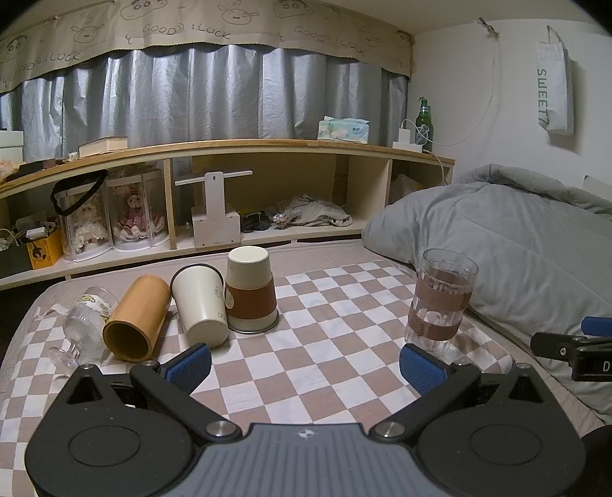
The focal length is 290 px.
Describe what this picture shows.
A robot gripper faces a bed with a checkered cloth holding several cups and glasses, with a wooden shelf and grey curtains behind it and grey bedding to the right.
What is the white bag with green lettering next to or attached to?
It hangs on the wall.
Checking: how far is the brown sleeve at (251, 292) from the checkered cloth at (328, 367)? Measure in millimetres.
138 millimeters.
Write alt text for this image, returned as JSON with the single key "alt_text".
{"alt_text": "Gripper view of cups and glasses on a checkered cloth in a bedroom, with a wooden shelf and curtains behind."}
